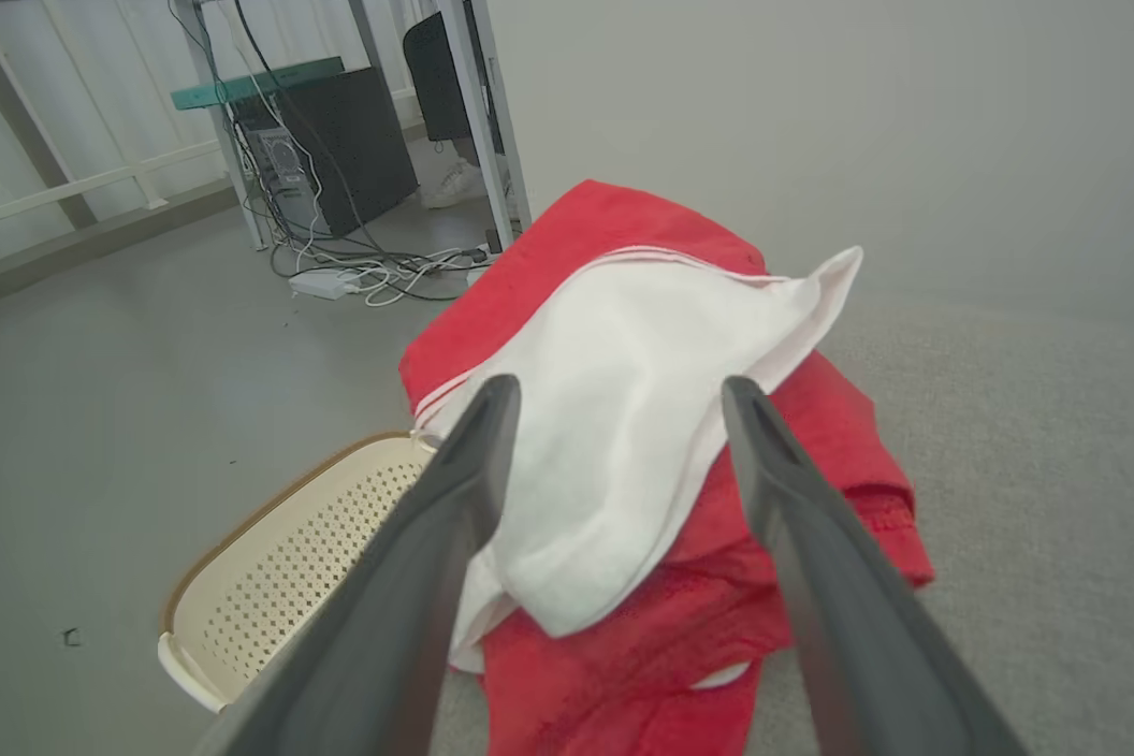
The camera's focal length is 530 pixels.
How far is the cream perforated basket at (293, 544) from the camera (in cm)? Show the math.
Real size ~ 31.0 cm
Edge pixels: (172, 679), (395, 433)
Size in pixels = sqrt((395 - 172)**2 + (679 - 433)**2) = 332 px
Distance = focal length * real size / size in pixels = 530 * 31.0 / 332 = 49.5 cm
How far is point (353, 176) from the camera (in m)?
1.475
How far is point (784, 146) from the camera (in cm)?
63.0
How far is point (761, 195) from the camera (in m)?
0.678
